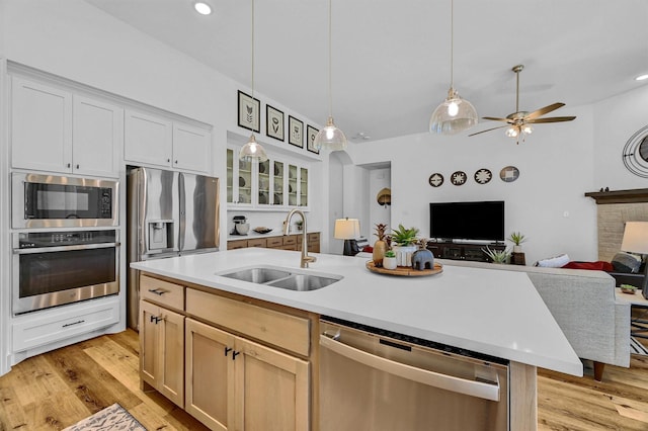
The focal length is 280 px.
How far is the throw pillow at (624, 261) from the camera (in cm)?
291.2
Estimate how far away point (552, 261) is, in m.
2.871
